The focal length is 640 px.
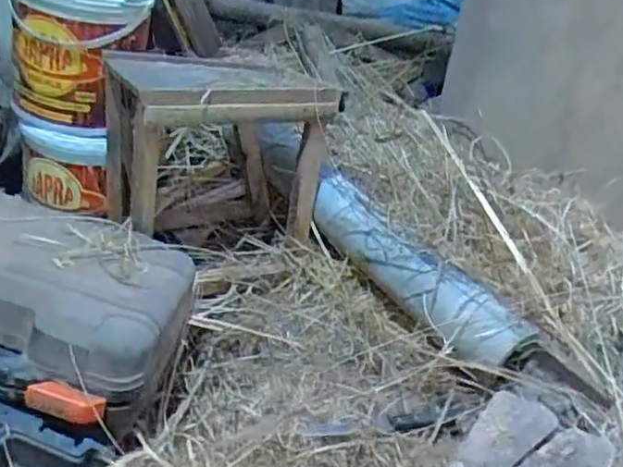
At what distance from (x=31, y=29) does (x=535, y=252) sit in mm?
675

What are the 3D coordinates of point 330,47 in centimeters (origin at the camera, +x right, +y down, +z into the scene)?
(4.0, -41.4, 142.5)

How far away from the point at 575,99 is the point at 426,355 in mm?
511

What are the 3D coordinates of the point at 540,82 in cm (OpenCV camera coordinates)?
(33.9, -22.4, 97.6)

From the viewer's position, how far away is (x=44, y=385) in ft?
1.740

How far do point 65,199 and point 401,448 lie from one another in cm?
57.4

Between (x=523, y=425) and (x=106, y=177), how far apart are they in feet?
2.000

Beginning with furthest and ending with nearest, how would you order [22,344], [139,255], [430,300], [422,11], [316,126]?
1. [422,11]
2. [316,126]
3. [430,300]
4. [139,255]
5. [22,344]

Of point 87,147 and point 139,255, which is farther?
point 87,147

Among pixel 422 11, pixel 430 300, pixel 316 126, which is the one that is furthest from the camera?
pixel 422 11

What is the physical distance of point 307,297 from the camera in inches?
32.42

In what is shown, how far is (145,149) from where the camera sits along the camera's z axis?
864 millimetres

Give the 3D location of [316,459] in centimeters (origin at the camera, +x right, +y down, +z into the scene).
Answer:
(0.4, 21.6, 61.2)

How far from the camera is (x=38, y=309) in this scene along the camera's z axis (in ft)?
1.795

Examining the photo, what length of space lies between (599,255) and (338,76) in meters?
0.753

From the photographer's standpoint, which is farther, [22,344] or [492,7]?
[492,7]

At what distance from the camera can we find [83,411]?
53.5 cm

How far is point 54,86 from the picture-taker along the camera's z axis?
0.797 meters

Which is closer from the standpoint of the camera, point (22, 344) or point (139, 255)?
point (22, 344)

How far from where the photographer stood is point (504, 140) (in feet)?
3.156

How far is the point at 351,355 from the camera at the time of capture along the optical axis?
73.1 cm

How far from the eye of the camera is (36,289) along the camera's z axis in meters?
0.565

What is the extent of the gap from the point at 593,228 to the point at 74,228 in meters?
0.629
